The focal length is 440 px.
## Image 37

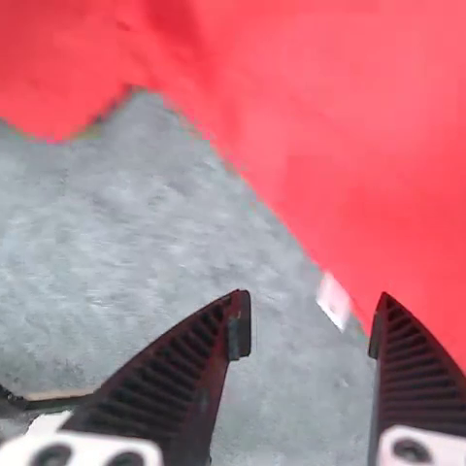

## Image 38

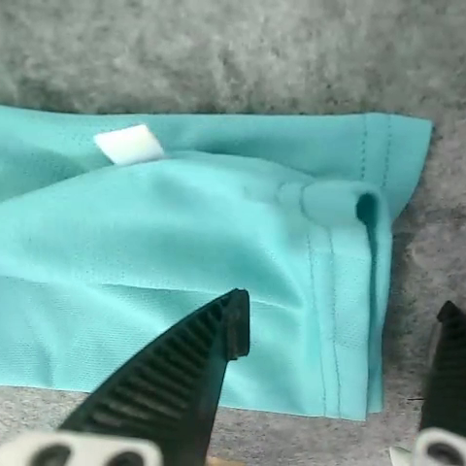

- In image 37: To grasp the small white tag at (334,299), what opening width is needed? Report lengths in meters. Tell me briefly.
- 0.014 m wide.
